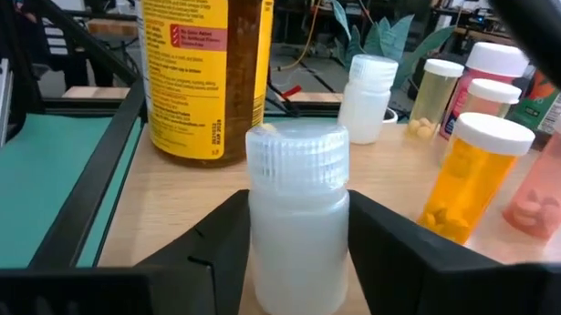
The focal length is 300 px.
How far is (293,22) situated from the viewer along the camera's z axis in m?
3.770

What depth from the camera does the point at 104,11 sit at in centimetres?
135.0

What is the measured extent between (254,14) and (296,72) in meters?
3.580

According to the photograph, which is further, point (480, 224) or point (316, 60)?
point (316, 60)

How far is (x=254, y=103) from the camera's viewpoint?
167 millimetres

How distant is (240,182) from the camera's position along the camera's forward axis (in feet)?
0.542

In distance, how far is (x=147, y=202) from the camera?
0.463ft

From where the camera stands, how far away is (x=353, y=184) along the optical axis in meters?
0.177

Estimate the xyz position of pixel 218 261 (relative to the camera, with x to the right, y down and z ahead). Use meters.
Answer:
(-0.013, 0.022, 0.063)

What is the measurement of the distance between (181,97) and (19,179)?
347 millimetres

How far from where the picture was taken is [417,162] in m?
0.211

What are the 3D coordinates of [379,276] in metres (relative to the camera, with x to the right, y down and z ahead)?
(0.027, 0.032, 0.081)

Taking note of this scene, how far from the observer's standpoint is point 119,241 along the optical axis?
11.9 cm

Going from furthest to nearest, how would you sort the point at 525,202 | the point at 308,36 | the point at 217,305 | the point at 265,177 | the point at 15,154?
the point at 308,36 → the point at 15,154 → the point at 525,202 → the point at 265,177 → the point at 217,305

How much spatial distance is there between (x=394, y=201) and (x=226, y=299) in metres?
0.123

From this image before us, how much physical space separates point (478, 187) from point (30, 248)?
363 millimetres

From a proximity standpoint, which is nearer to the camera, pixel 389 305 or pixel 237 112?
pixel 389 305

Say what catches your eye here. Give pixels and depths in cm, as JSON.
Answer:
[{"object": "orange pill bottle", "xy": [473, 177], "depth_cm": 12.2}, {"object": "ribbed cap", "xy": [298, 159], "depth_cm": 8.2}, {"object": "small white bottle", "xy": [297, 203], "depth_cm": 8.5}]
